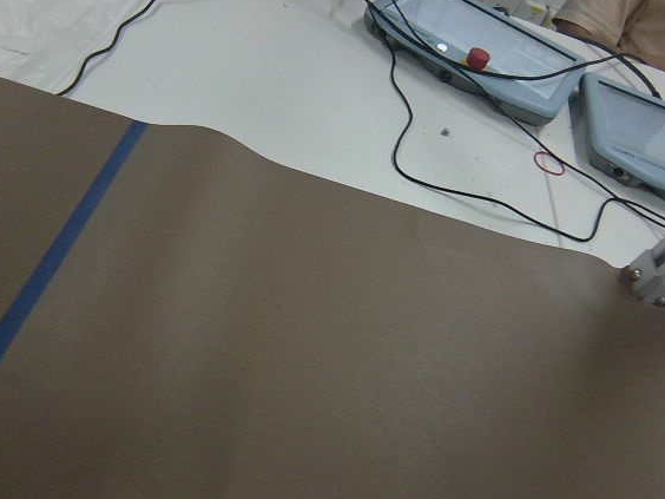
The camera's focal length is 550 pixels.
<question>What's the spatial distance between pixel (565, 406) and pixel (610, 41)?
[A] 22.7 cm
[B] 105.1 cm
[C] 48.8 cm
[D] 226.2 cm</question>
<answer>B</answer>
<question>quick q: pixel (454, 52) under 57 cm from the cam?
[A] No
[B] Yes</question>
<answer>A</answer>
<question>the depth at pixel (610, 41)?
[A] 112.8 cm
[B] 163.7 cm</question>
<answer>A</answer>
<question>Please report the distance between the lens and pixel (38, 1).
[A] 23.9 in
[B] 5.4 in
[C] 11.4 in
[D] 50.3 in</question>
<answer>A</answer>
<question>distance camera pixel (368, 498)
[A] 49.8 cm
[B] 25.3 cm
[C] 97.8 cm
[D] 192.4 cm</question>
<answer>B</answer>
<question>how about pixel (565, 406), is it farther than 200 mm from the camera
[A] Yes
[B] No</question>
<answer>A</answer>
